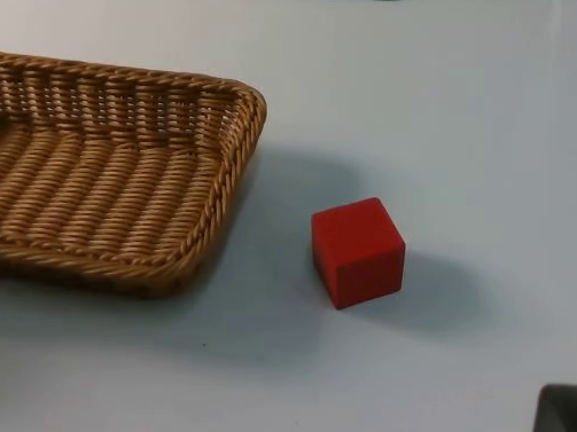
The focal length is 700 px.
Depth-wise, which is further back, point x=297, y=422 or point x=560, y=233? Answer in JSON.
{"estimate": "point x=560, y=233"}
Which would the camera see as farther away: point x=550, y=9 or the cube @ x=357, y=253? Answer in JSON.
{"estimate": "point x=550, y=9"}
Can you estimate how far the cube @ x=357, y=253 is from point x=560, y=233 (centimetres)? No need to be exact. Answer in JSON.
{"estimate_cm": 17}
